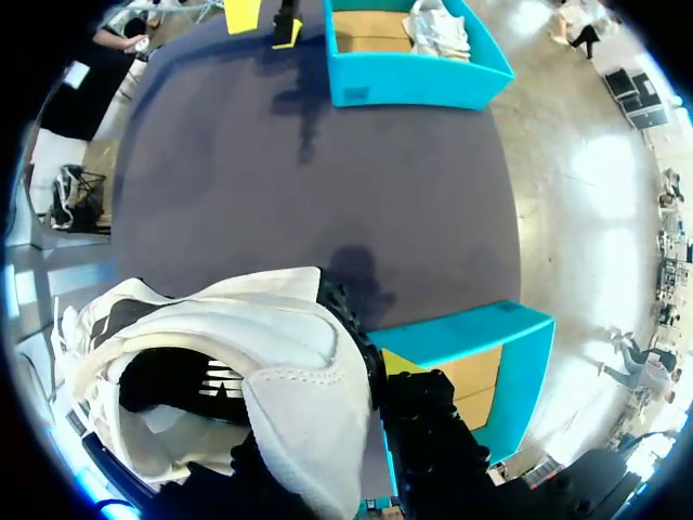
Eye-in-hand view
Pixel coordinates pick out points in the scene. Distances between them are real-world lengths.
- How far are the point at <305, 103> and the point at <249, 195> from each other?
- 19.9 cm
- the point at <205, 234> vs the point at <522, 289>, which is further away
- the point at <522, 289>
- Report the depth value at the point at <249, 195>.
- 34.5 cm
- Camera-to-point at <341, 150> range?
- 34.7 cm
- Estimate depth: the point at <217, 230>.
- 34.6 cm
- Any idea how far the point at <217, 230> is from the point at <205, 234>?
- 2.9 cm
